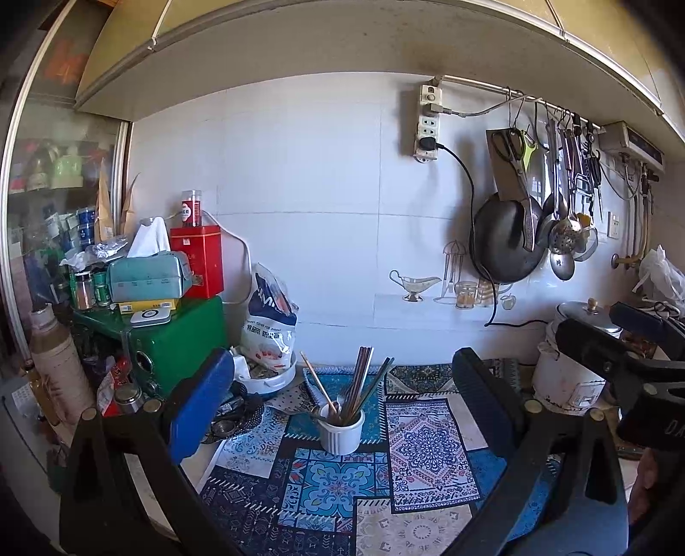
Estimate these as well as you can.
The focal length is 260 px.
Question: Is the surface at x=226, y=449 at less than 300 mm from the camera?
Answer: no

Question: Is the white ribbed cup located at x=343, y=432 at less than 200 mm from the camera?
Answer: no

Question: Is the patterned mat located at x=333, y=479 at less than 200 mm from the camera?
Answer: no

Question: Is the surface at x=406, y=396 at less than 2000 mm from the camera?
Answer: yes

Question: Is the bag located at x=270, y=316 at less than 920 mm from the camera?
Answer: yes

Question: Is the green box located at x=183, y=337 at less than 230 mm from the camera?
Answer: no

